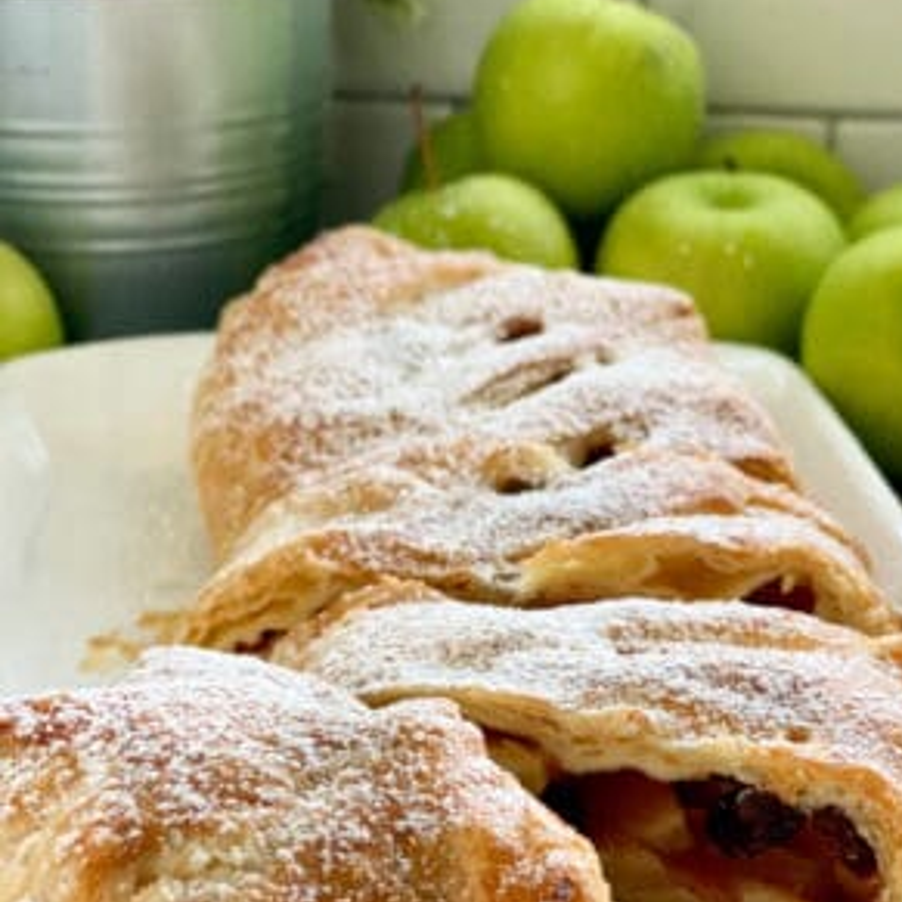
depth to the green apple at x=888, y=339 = 101.8 cm
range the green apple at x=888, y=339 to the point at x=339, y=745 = 35.5 cm
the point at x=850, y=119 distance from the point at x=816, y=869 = 49.0 cm
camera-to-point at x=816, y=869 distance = 76.2 cm
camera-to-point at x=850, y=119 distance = 119.1 cm
